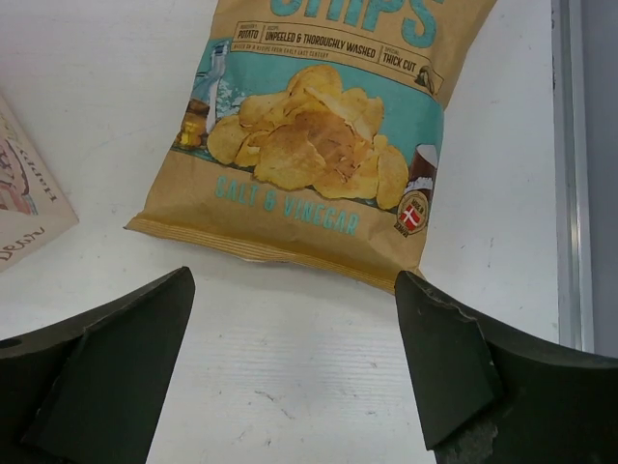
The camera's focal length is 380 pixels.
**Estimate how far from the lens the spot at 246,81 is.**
10 in

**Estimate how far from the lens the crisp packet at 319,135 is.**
9 in

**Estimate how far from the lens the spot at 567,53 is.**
13 in

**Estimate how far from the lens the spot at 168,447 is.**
11 in

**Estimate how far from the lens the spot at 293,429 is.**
12 in

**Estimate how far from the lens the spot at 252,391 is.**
12 in

